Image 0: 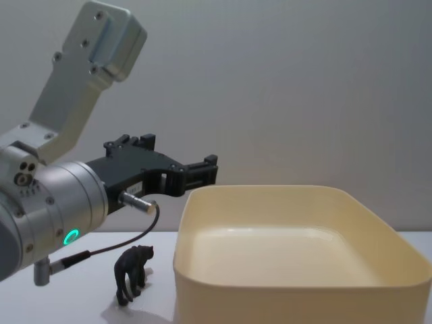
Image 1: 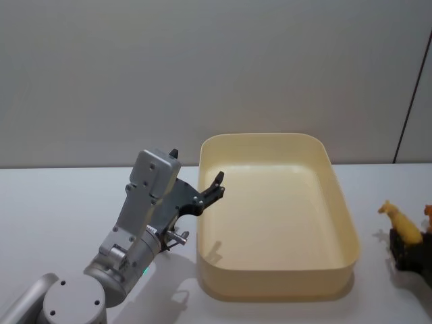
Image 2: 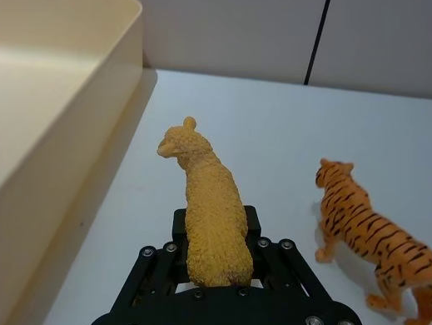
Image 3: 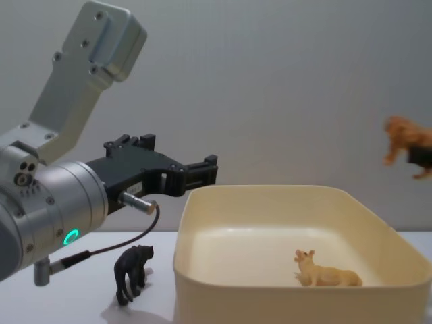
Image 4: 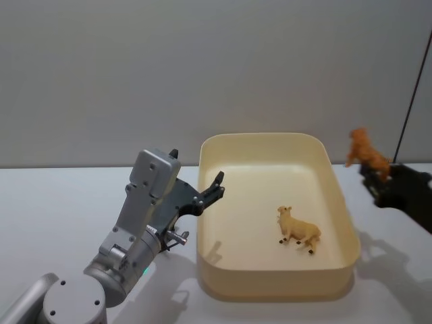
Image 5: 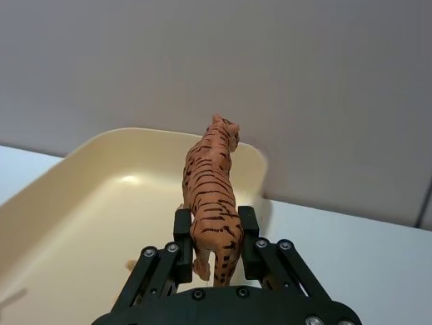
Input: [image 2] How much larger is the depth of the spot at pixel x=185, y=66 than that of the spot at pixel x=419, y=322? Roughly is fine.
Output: Around 22 cm, I think.
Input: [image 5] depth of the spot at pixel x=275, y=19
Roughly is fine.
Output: It's about 33 cm away.
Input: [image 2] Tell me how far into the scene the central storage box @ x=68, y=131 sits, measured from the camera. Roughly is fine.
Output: Maybe 19 cm.
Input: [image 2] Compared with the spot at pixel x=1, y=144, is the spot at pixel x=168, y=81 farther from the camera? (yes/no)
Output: yes
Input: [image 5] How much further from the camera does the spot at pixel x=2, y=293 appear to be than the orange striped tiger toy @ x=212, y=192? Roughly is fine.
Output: The spot at pixel x=2, y=293 is 18 cm farther back.
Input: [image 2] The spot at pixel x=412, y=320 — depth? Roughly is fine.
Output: Somewhere near 19 cm.
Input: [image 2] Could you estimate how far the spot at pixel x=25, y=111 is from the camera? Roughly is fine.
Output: Somewhere near 32 cm.
